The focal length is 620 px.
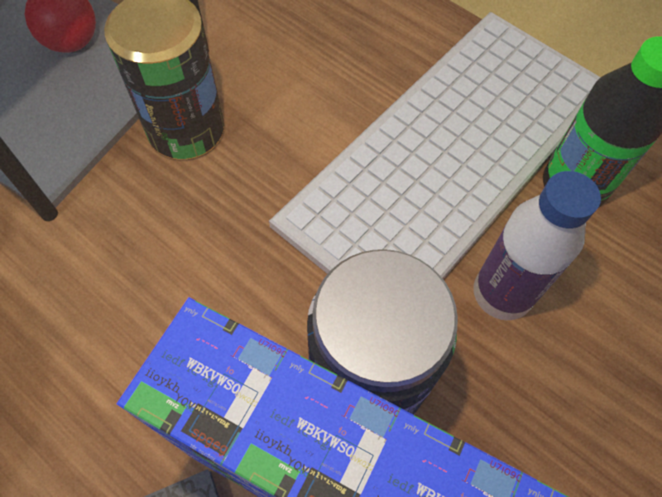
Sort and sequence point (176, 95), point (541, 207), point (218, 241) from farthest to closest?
point (218, 241) > point (176, 95) > point (541, 207)

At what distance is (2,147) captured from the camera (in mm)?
408

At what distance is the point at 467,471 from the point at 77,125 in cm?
42.9

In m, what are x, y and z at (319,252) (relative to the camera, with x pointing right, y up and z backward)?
(-0.008, -0.003, -0.466)

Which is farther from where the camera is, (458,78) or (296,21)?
(296,21)

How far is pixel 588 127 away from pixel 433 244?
0.446ft

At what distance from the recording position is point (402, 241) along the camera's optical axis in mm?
468

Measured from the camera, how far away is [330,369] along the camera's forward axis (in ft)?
1.046

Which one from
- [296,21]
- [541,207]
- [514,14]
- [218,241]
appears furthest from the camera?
[514,14]

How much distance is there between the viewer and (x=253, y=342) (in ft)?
0.901

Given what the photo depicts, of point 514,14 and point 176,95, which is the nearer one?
point 176,95

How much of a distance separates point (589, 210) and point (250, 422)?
0.698 feet

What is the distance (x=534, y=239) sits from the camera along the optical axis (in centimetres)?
36.3

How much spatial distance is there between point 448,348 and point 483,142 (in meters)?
0.255

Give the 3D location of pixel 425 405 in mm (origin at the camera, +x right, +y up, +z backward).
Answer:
(66, -110, -431)

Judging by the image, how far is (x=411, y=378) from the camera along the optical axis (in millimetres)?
301

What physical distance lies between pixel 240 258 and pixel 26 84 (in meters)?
0.256

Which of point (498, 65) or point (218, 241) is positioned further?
point (498, 65)

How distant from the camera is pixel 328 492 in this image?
0.248m

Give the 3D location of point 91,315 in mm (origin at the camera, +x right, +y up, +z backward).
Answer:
(-177, -49, -456)

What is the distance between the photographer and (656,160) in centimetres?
52.5

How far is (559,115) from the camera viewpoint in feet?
1.722

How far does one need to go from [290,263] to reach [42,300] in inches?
7.35
